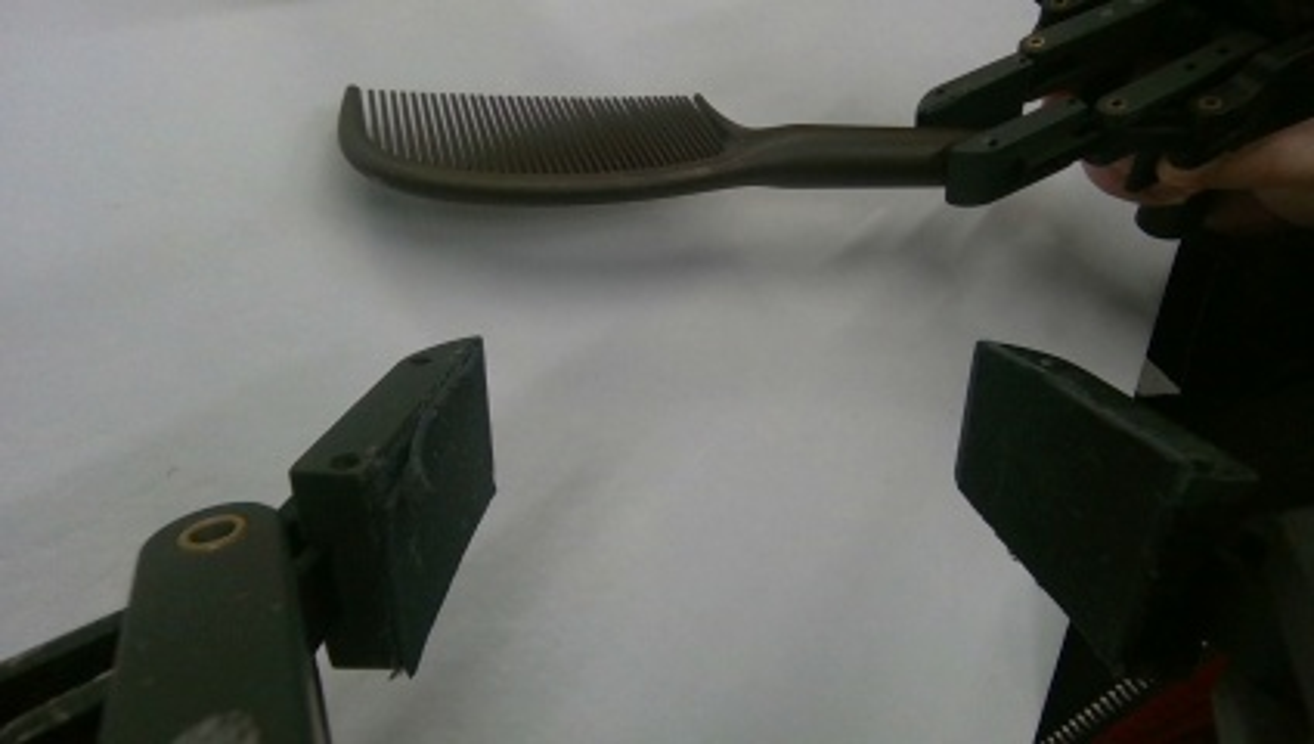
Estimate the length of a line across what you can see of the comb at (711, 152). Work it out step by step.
Actual size ≈ 17.8 cm
Edge pixels: (341, 143), (942, 159)
Apparent size = sqrt((942 - 341)^2 + (159 - 143)^2) = 601 px
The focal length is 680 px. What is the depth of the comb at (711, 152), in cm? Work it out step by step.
Depth = focal length * actual size / apparent size = 680 * 17.8 / 601 = 20.1 cm
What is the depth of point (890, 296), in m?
0.246
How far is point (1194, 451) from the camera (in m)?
0.068
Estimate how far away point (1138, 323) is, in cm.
30.4
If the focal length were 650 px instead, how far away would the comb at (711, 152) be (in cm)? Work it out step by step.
Depth = focal length * actual size / apparent size = 650 * 17.8 / 601 = 19.3 cm
